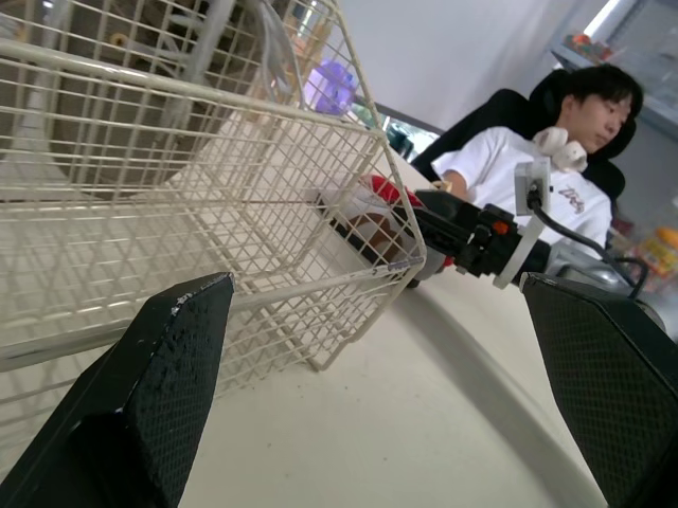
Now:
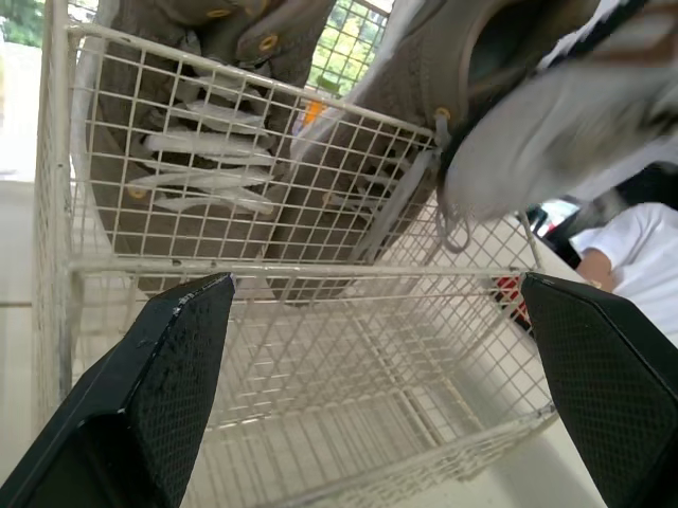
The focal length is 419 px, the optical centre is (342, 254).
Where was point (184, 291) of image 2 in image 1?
on the gripper
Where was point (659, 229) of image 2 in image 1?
[504, 150]
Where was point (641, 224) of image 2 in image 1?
[490, 147]
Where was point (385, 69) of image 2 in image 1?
out of view
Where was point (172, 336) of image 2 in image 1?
on the gripper
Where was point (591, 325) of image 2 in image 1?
on the gripper
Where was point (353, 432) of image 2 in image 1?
hidden
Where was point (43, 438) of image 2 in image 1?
on the gripper
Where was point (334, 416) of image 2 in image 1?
hidden
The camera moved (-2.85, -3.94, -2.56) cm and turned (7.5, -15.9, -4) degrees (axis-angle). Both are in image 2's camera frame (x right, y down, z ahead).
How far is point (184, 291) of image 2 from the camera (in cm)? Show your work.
Match in image 1: it moves with the camera, so can't triangulate
Depth by eye ≈ 7.9 cm
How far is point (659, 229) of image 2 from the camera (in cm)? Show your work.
Match in image 1: (504, 150)
Lens distortion: small
With the camera's turn undone = (504, 150) rotated by (-7.5, 15.9, 4) degrees = (658, 212)
Shift in y = 212 - 229 = -17 px
Pixels from centre = 212 - 254 = -42 px
Depth = (focal length * move down - pixels from centre * move ahead) / shift = (419 * (-3.94) - (-42) * (-2.56)) / (-17) = (-1650.86 - 107.52) / (-17) = -1758.38 / (-17) = 103.4 cm
